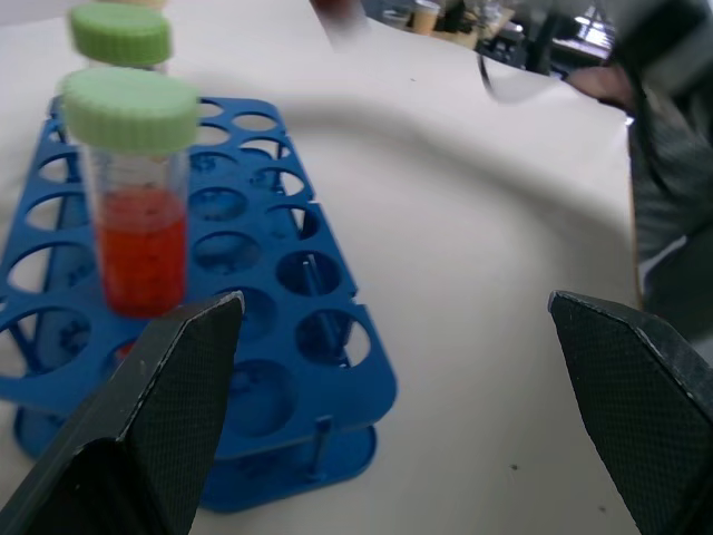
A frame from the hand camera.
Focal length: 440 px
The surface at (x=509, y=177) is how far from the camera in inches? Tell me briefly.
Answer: The surface at (x=509, y=177) appears at a camera distance of 14.8 inches.
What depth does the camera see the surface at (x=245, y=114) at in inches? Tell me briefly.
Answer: From the viewpoint of this photo, the surface at (x=245, y=114) is 10.9 inches away.
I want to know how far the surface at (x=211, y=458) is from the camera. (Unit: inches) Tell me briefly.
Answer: From the lens, the surface at (x=211, y=458) is about 3.1 inches away.
